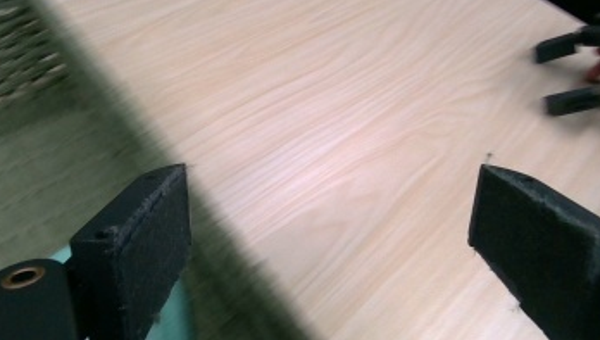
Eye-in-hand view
Q: How far does the camera sit from the spot at pixel x=25, y=154 (centimetres)? Reply in plain English.
A: About 26.2cm.
Q: nearer the camera? the spot at pixel x=519, y=263 or the spot at pixel x=400, y=214
Reply in plain English.
A: The spot at pixel x=519, y=263 sits closer.
Q: How far does the spot at pixel x=2, y=19 sit from the spot at pixel x=400, y=214 (centimetres)? Reply in plain English.
A: Straight line: 30.8cm.
Q: Which one is deeper in the image, the spot at pixel x=435, y=261 or the spot at pixel x=221, y=225? Reply in plain English.
A: Farther: the spot at pixel x=435, y=261
Q: How far is the spot at pixel x=519, y=263 located from the spot at pixel x=435, y=261 (centimetres)? Reply in plain English.
A: 20.4cm or so.
Q: At what distance from the camera does the spot at pixel x=314, y=230 appear (centimetres)? Reply in plain English.
A: Looks like 27.1cm.
